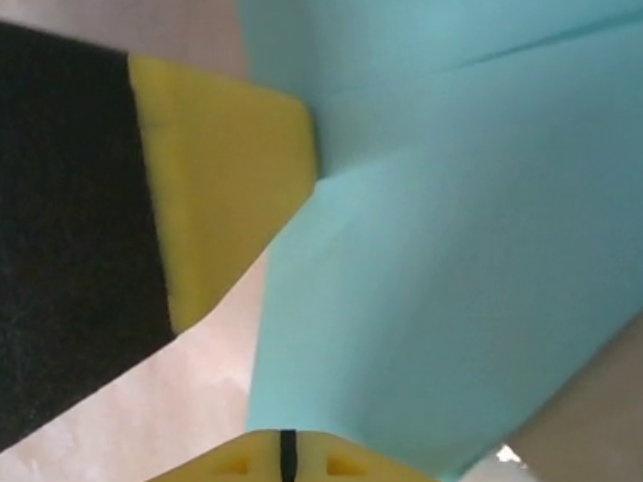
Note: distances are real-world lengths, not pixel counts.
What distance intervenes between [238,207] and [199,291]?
13 millimetres

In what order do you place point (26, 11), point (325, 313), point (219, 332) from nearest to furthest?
point (325, 313)
point (219, 332)
point (26, 11)

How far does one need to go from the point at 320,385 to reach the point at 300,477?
4.5 centimetres

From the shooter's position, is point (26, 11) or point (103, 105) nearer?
point (103, 105)

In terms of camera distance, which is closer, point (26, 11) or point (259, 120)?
point (259, 120)

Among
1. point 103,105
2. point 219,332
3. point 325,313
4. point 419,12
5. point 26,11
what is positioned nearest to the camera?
point 103,105

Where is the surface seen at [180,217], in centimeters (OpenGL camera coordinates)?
(-1.7, 0.3, -8.2)

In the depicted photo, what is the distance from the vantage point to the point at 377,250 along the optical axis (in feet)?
0.354

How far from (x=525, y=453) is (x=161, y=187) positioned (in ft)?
0.204

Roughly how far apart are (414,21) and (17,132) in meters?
0.056

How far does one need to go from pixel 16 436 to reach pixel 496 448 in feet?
0.215

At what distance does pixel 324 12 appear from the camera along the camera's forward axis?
10.6cm

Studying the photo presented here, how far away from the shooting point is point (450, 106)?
0.309 ft

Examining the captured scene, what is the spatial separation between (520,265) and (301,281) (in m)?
0.042

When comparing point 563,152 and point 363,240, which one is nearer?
point 563,152

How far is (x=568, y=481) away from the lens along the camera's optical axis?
93 millimetres

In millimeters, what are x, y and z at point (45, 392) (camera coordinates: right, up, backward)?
(-33, -18, -79)

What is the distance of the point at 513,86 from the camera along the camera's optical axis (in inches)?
3.45

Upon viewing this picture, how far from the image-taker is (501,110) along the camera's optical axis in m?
0.089

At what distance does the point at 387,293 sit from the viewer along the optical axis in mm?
108

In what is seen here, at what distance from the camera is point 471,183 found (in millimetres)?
95

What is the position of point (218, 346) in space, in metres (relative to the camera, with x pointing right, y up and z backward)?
(-0.022, -0.022, -0.142)

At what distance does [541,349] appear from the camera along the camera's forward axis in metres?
0.092
